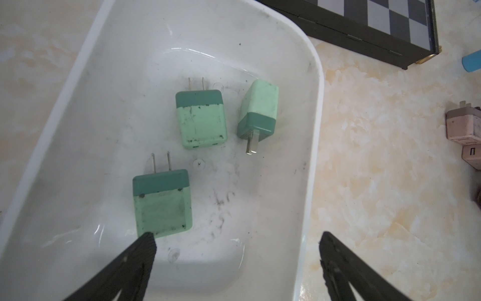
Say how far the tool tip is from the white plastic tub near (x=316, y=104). Something like 0.109m.
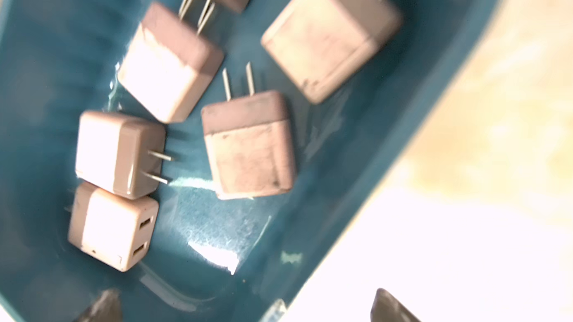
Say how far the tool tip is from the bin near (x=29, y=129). Something like 0.156m.
